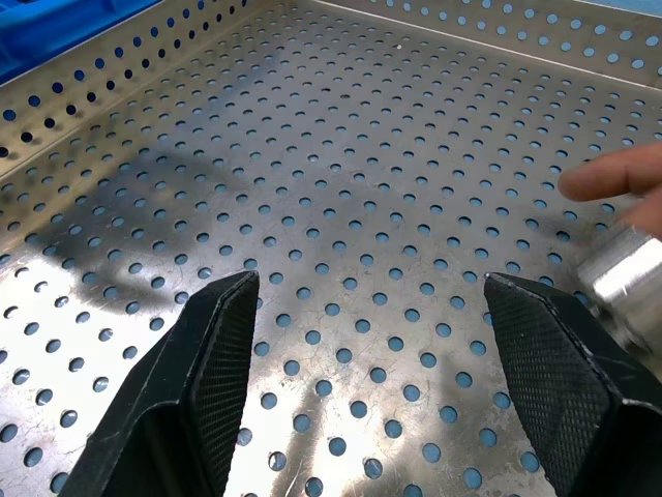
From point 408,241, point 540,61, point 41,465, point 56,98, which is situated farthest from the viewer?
point 540,61

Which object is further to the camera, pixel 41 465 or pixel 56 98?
pixel 56 98

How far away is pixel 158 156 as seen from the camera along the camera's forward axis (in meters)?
0.243

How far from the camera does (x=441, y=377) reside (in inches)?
6.30

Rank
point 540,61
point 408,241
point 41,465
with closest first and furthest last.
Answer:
point 41,465
point 408,241
point 540,61

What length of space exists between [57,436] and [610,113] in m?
0.330

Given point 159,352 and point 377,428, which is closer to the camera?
point 159,352

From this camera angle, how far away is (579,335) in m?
0.067

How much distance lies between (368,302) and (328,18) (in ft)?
0.865

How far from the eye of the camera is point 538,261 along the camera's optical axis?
19.0cm

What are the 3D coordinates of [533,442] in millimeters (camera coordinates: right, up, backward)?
(39, -36, -76)

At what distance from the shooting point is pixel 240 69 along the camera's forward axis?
0.296 metres

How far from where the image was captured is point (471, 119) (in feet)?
0.819

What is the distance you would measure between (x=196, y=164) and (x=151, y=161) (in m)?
0.028

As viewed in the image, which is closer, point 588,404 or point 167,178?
point 588,404

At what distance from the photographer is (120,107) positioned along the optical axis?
0.899ft

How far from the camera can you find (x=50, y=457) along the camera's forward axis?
0.471ft

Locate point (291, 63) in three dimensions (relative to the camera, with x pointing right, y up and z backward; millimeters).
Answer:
(-25, 136, -297)

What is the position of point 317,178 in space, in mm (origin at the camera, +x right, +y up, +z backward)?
(-4, 39, -227)

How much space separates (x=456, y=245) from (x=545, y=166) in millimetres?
79

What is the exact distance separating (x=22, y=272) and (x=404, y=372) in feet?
0.614

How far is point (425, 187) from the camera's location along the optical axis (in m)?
0.219

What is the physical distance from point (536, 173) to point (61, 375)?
0.248m
